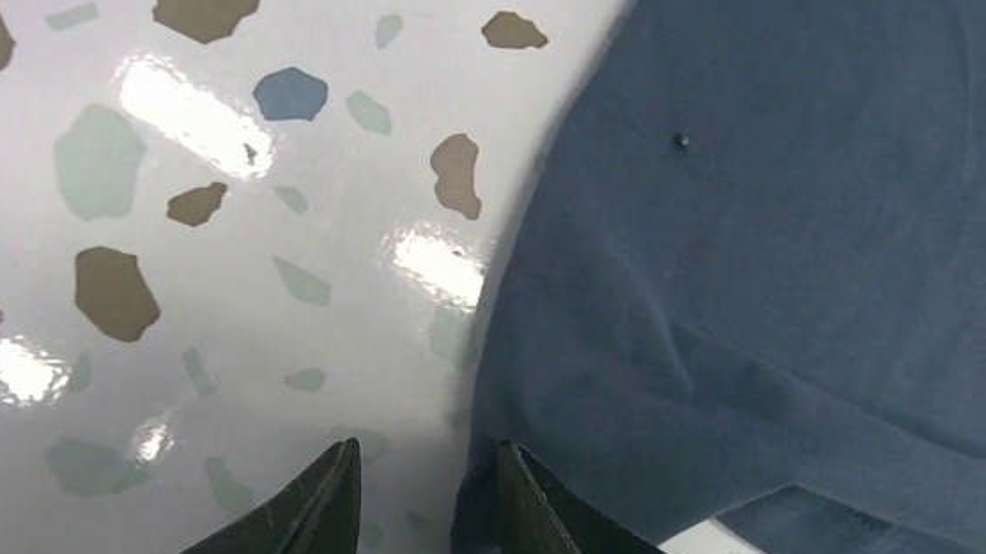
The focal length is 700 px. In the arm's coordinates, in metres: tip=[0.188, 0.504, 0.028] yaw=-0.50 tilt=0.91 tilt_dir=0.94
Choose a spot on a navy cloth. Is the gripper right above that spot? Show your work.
Navy cloth: at (735, 335)
Where the gripper would land: (418, 455)
Error right in the image ≈ 0.080 m
Error up in the image ≈ 0.029 m
Image right, in the arm's axes = (cos(yaw), sin(yaw)) = (cos(-0.50), sin(-0.50)) = (0.878, -0.479)
Image up, in the arm's axes = (-sin(yaw), cos(yaw)) = (0.479, 0.878)
Move = error right × image right + error up × image up = 0.080 × (0.878, -0.479) + 0.029 × (0.479, 0.878) = (0.084, -0.013) m
New position = tip + move = (0.188, 0.504) + (0.084, -0.013) = (0.272, 0.491) m
Distance to move = √(0.084² + (-0.013)²) = 0.085 m
Lined up (within 0.02 m)? 0.085 ≥ 0.02, so no
